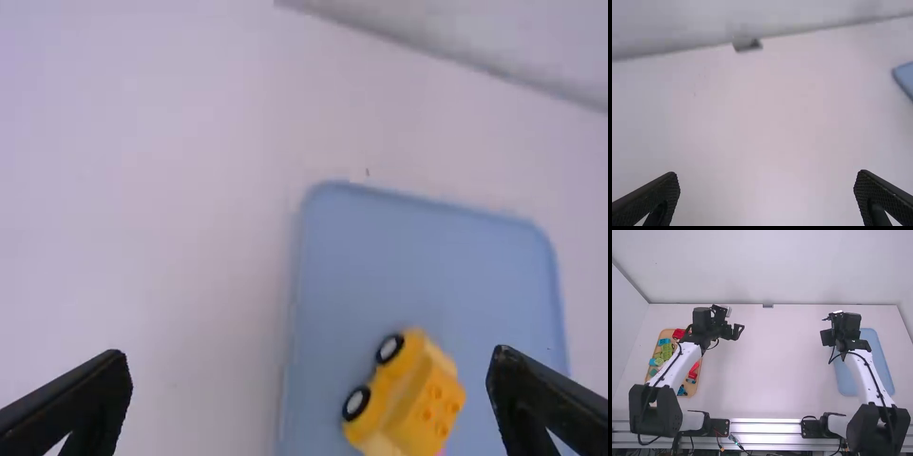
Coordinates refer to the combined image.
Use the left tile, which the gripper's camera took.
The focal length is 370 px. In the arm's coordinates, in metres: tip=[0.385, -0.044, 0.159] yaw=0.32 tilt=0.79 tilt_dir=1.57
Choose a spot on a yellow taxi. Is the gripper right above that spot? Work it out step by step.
Yellow taxi: at (405, 387)
Spot straight below the gripper: (229, 353)
Gap right in the image ≈ 0.122 m
Gap up in the image ≈ -0.025 m
Image right, in the arm's axes = (cos(yaw), sin(yaw)) = (cos(0.32), sin(0.32)) = (0.949, 0.315)
Image up, in the arm's axes = (-sin(yaw), cos(yaw)) = (-0.315, 0.949)
Move = gap right × image right + gap up × image up = 0.122 × (0.949, 0.315) + (-0.025) × (-0.315, 0.949) = (0.124, 0.015) m
Goal = tip + move = (0.385, -0.044) + (0.124, 0.015) = (0.509, -0.029) m
Distance to move = √(0.124² + 0.015²) = 0.125 m
Lined up (within 0.02 m)? 0.125 ≥ 0.02, so no
